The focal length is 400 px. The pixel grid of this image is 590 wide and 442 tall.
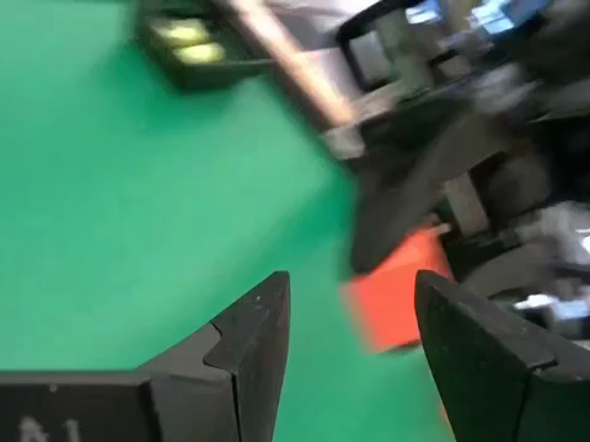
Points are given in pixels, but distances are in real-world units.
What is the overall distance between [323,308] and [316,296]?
0.014 meters

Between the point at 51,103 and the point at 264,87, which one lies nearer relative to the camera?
the point at 51,103

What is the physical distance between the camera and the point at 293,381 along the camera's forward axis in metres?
0.325

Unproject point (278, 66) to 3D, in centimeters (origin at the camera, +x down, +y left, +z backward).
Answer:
(-22.7, 2.4, -58.8)

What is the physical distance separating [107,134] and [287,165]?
0.207 metres

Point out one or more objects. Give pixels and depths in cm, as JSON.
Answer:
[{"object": "red block", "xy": [395, 291], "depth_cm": 13.4}]

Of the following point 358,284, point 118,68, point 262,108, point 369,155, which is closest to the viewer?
point 358,284

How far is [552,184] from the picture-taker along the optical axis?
0.173 meters

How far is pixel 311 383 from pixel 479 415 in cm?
28.5

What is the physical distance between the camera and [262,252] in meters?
0.385

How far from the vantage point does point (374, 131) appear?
182 mm

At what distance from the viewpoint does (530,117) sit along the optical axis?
0.559 ft

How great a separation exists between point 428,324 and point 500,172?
117 mm

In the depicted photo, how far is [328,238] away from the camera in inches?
18.17

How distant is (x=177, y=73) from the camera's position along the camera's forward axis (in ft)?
1.417

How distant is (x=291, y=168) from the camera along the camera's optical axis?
0.494 metres

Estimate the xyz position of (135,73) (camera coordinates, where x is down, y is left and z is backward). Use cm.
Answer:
(-15.3, 16.4, -41.7)

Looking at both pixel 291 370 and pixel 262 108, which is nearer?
pixel 291 370
